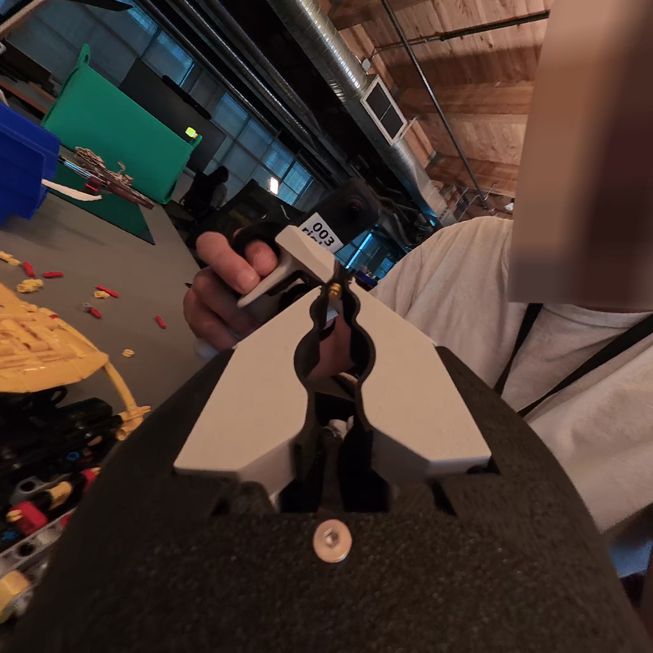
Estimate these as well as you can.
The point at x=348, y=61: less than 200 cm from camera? No.
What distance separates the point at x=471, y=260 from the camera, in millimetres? Approx. 406 mm.
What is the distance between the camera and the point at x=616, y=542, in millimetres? Approx. 286 mm.
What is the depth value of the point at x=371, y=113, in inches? Approx. 138.2 in.
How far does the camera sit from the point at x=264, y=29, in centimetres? Approx. 423.9 cm.
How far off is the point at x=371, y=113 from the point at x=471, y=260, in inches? Approx. 152.7 in.
